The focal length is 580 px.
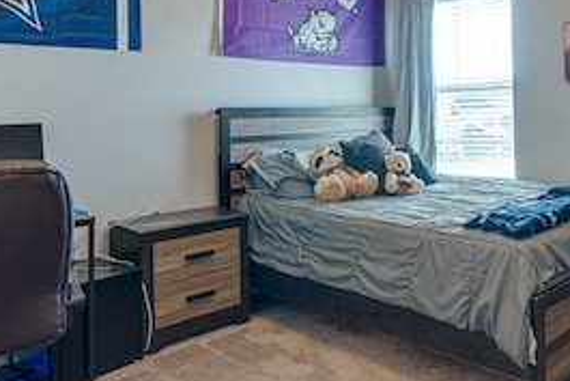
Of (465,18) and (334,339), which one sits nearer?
(334,339)

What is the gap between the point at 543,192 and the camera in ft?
10.8

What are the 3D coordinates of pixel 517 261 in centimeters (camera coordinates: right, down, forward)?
(89, 27, 213)

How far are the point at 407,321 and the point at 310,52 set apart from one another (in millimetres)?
2288

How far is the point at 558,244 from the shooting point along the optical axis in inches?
87.9

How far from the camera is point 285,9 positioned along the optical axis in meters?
4.02

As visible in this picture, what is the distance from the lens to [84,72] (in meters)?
3.30

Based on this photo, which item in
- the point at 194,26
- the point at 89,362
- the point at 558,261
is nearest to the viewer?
the point at 558,261

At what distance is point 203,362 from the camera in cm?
306

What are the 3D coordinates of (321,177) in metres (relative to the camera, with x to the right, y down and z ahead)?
(0.25, -0.09, 3.50)

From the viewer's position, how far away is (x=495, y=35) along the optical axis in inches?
155

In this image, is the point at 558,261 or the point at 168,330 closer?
the point at 558,261

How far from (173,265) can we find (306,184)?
2.85ft

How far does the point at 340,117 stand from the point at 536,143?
1465mm

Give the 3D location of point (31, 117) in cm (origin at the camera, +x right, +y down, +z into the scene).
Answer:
(-122, -40, 317)

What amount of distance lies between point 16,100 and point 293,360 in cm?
186

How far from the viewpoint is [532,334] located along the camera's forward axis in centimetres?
209

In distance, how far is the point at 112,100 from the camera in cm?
341

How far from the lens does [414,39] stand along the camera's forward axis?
172 inches

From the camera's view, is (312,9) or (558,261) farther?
(312,9)

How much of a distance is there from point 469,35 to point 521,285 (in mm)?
2576

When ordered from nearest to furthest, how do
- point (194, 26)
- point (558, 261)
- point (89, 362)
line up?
point (558, 261) → point (89, 362) → point (194, 26)

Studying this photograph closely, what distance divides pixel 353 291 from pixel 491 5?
242 centimetres
